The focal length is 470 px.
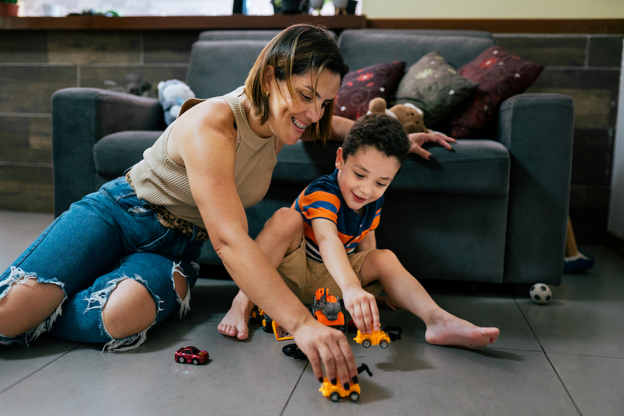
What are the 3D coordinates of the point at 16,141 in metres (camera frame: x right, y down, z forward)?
(-1.73, -0.39, 2.73)

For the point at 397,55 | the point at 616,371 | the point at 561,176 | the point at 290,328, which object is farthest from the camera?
the point at 397,55

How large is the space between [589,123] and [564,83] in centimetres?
23

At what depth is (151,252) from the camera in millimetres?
1159

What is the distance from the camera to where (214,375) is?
90 centimetres

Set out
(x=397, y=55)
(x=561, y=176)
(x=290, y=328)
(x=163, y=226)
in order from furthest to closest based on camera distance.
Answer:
(x=397, y=55) → (x=561, y=176) → (x=163, y=226) → (x=290, y=328)

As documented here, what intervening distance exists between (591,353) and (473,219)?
478 mm

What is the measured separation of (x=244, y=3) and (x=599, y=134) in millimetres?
1926

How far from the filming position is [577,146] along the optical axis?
2.28 m

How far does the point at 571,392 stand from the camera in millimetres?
867

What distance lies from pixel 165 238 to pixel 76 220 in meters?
0.20

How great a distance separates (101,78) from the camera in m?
2.65

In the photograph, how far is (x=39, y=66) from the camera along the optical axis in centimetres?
269

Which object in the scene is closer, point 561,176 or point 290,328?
point 290,328

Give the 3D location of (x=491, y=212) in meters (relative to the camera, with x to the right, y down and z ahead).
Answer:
(0.53, 0.01, 1.39)

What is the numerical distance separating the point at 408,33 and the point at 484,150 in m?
1.03

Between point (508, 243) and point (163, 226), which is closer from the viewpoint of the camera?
point (163, 226)

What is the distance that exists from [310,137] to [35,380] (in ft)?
2.73

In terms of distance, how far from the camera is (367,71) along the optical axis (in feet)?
6.12

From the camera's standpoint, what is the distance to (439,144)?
1372 millimetres

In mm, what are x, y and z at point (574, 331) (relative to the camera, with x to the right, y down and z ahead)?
(658, 308, 1171)

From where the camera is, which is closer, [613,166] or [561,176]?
[561,176]

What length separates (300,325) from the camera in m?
0.77
